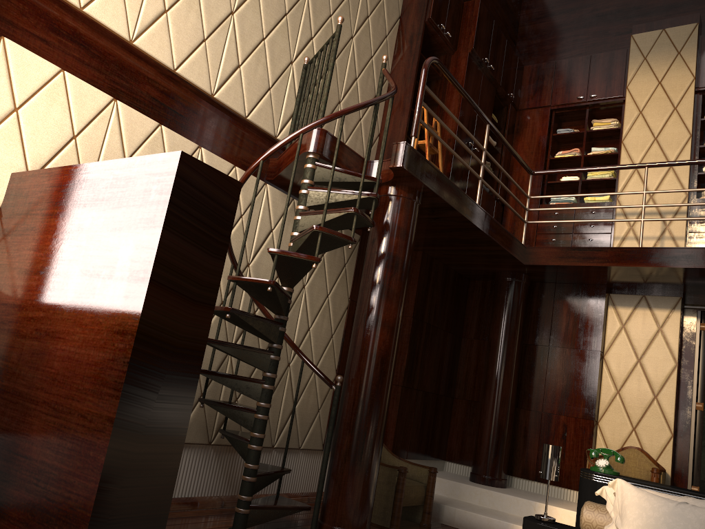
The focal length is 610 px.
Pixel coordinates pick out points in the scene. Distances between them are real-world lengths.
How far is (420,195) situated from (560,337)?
2.49m

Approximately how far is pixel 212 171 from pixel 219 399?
2.10m

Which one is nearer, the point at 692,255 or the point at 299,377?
the point at 299,377

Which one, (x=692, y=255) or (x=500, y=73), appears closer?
(x=692, y=255)

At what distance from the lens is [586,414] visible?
536 cm

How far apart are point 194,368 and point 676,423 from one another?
4.53 m

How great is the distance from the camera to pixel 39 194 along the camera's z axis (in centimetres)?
262

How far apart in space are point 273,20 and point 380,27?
1395 millimetres

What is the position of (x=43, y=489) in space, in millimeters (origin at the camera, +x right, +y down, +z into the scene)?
(-1034, 753, 2045)

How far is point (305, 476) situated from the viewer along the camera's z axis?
465 centimetres

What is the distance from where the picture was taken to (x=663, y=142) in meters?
5.72

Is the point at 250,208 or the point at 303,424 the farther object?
the point at 303,424

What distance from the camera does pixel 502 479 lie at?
17.6ft

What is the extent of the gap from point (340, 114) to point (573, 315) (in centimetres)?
337

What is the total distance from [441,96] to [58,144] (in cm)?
372

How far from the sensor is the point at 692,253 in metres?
4.65

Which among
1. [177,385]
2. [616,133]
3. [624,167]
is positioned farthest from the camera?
[616,133]

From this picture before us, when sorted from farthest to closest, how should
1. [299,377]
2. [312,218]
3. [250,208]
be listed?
[299,377], [312,218], [250,208]

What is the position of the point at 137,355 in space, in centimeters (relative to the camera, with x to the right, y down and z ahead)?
(-70, 30, 200)

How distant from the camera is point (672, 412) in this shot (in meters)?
5.09

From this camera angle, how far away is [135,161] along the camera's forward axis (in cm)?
227

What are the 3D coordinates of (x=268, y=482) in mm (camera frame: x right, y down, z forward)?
(-483, 1258, 3524)

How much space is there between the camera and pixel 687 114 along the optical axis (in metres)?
5.67
